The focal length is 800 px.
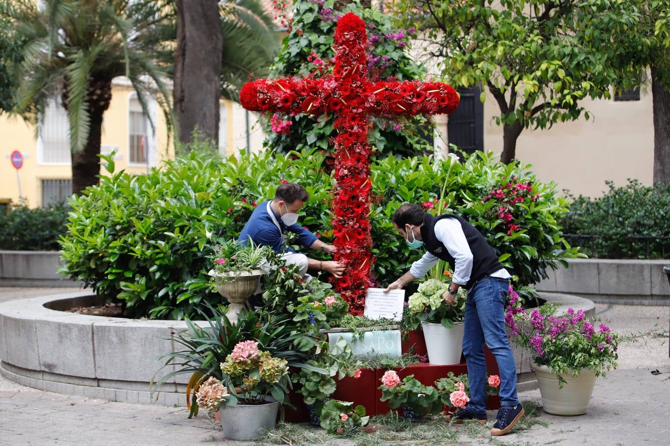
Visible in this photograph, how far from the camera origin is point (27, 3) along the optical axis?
17.4 meters

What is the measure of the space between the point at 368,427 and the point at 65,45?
14.2 meters

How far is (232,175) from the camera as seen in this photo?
7.25 m

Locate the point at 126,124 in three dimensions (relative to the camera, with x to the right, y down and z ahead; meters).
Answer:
(-9.50, -4.47, 36.59)

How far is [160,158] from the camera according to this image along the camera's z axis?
2903cm

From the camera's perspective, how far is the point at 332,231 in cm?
650

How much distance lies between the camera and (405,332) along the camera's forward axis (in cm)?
603

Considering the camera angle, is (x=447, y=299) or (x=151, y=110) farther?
(x=151, y=110)

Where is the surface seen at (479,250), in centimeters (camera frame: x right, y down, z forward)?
(99, 18, 551)

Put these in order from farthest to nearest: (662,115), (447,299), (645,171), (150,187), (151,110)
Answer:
(151,110) → (645,171) → (662,115) → (150,187) → (447,299)

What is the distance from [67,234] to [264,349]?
3560 mm

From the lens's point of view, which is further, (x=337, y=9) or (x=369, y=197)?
(x=337, y=9)

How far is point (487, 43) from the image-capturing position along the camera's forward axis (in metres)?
11.8

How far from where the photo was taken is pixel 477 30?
12.2 meters

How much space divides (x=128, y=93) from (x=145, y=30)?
64.0 ft

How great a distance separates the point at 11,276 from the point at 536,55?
10.3 metres

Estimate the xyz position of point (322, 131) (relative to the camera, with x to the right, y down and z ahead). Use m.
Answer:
(-0.12, -0.91, 7.98)

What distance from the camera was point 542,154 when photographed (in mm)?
19828

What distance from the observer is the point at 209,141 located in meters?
13.3

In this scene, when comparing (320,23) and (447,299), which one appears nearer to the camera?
(447,299)

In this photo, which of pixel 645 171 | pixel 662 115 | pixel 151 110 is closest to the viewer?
pixel 662 115

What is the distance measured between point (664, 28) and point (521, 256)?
581cm

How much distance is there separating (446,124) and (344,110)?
14435mm
